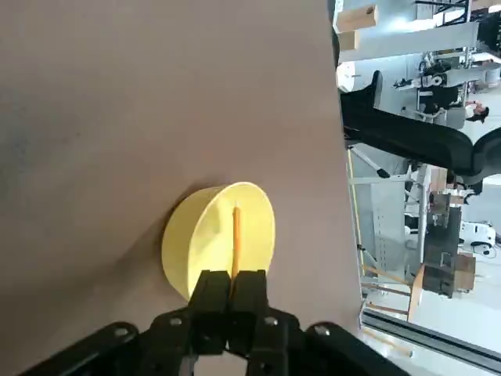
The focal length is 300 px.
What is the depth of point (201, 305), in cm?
11.5
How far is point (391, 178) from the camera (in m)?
2.218
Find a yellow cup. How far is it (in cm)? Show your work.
Pixel: (204, 235)
Edges: (160, 257), (274, 216)
Span in pixels = sqrt((274 - 160)**2 + (257 - 216)**2) = 121 px
Physical span ~ 11.4 cm
Distance = focal length * physical span / span in pixels = 300 * 11.4 / 121 = 28.3 cm
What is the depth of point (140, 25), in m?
0.212
